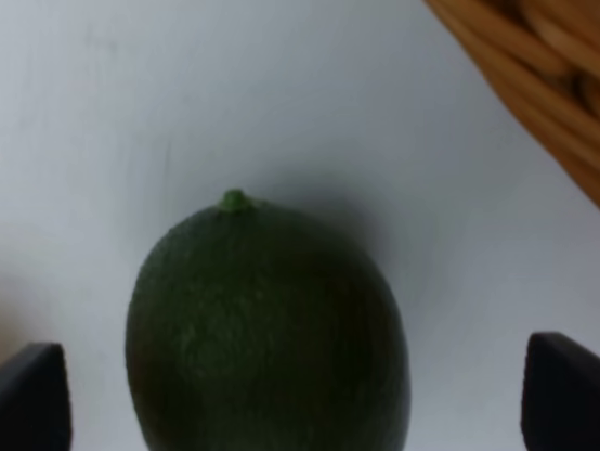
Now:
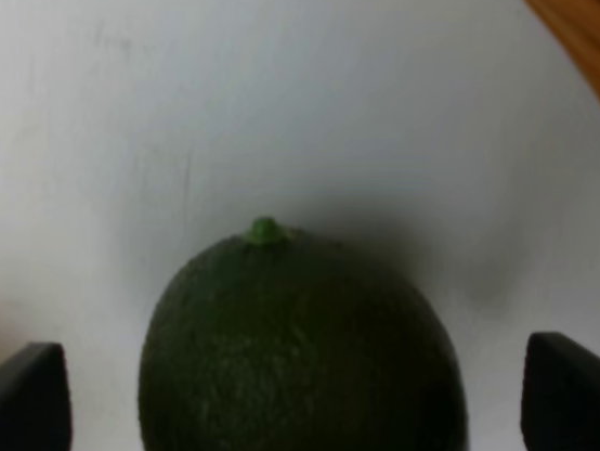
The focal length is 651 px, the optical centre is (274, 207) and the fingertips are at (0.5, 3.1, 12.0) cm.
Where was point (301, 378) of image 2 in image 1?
[263, 315]
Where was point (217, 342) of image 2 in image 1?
[193, 289]
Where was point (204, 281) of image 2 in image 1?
[182, 242]
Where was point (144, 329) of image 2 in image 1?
[131, 289]
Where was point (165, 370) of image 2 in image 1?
[148, 316]
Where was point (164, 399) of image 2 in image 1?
[148, 341]
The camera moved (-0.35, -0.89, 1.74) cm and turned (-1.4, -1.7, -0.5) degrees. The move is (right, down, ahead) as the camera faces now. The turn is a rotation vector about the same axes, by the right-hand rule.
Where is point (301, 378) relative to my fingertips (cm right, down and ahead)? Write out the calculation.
In image 1: (263, 315)
Lens distortion: small
With the camera's turn undone = (263, 315) rotated by (1.4, 1.7, 0.5) degrees = (281, 299)
Disparity in y = 299 - 378 = -79 px
Pixels from centre = 299 - 207 = 92 px
Depth = (focal length * move down - pixels from centre * move ahead) / disparity = (651 * (-0.89) - 92 * 1.74) / (-79) = (-579.39 - 160.08) / (-79) = -739.47 / (-79) = 9.4 cm
Right of the camera = (x - centre x) * depth / focal length = (301 - 274) * 9.4 / 651 = 0.4 cm
Down from the camera = (y - centre y) * depth / focal length = (378 - 207) * 9.4 / 651 = 2.5 cm
From the fingertips = (right, down, depth) - fingertips = (0.4, 2.5, 9.4) - (0.5, 3.1, 12.0) = (-0.1, -0.6, -2.6) cm
Between the fingers? maybe
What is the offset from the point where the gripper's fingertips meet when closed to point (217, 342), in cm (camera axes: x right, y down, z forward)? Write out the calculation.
In image 1: (193, 289)
Lens distortion: small
With the camera's turn undone = (193, 289) rotated by (1.4, 1.7, 0.5) degrees = (212, 272)
Disparity in y = 272 - 342 = -70 px
Pixels from centre = 272 - 207 = 65 px
Depth = (focal length * move down - pixels from centre * move ahead) / disparity = (651 * (-0.89) - 65 * 1.74) / (-70) = (-579.39 - 113.1) / (-70) = -692.49 / (-70) = 9.9 cm
Right of the camera = (x - centre x) * depth / focal length = (217 - 274) * 9.9 / 651 = -0.9 cm
Down from the camera = (y - centre y) * depth / focal length = (342 - 207) * 9.9 / 651 = 2.1 cm
From the fingertips = (right, down, depth) - fingertips = (-0.9, 2.1, 9.9) - (0.5, 3.1, 12.0) = (-1.4, -1.0, -2.1) cm
Between the fingers? maybe
